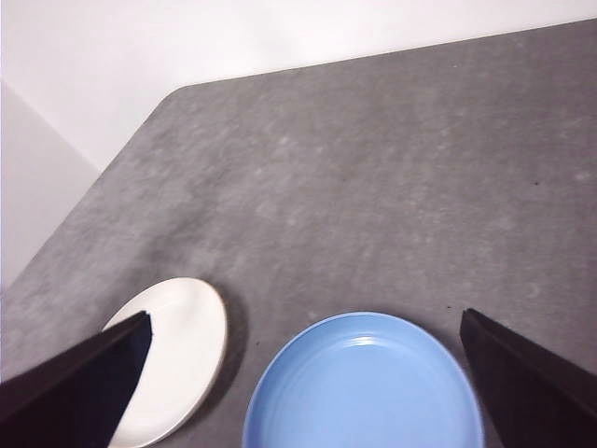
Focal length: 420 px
1. For this image, determine the depth of the white plate at (177, 356).
approximately 48.7 cm
2. what is distance of the blue plate at (363, 383) to the camera
approximately 38.4 cm
3. How far would I have to move to get from the blue plate at (363, 383) to the white plate at (177, 356) in a straight line?
approximately 22.5 cm
